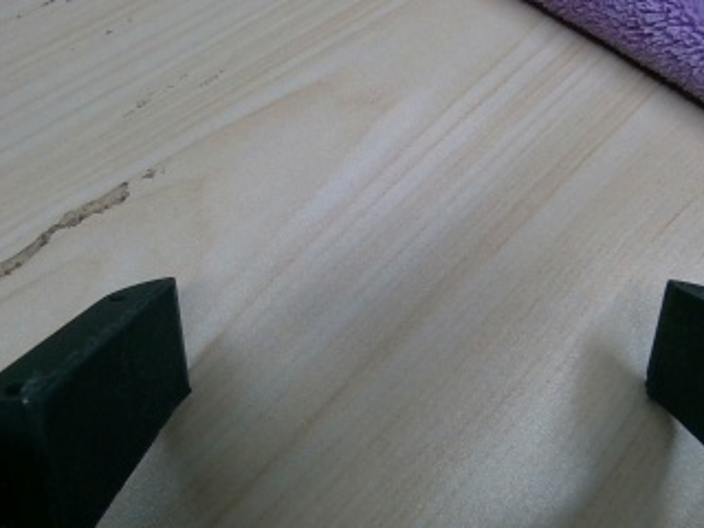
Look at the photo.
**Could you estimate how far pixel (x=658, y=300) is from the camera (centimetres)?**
About 10 cm

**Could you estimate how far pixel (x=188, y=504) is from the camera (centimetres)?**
About 9 cm

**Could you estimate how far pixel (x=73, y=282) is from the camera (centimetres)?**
About 11 cm

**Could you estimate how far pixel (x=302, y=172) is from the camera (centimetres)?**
About 12 cm

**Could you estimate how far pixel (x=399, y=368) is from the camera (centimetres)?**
About 10 cm

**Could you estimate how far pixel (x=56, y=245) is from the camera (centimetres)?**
About 12 cm

